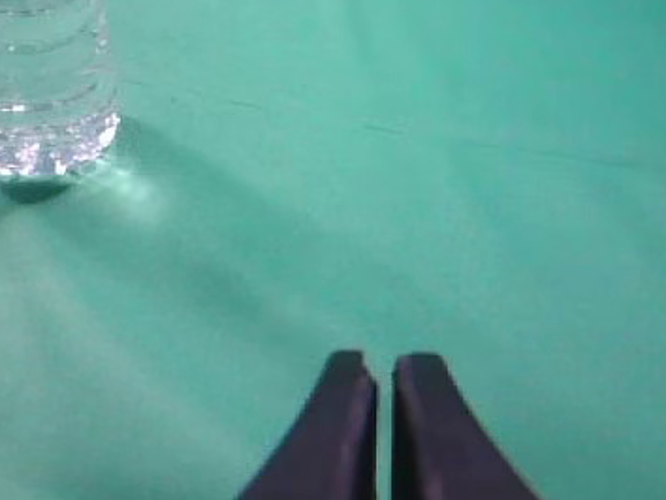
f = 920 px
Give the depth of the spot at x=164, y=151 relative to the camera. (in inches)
About 14.7 inches from the camera.
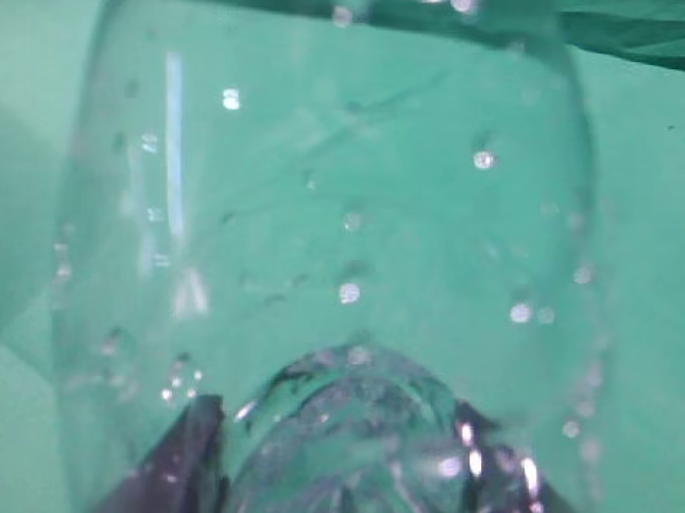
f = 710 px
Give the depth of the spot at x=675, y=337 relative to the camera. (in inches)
About 9.7 inches from the camera.
